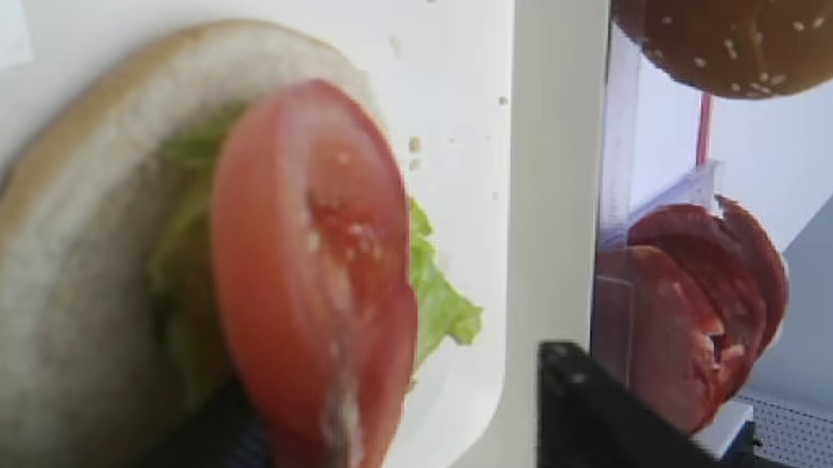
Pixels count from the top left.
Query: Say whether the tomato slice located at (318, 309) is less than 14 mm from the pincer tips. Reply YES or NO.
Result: NO
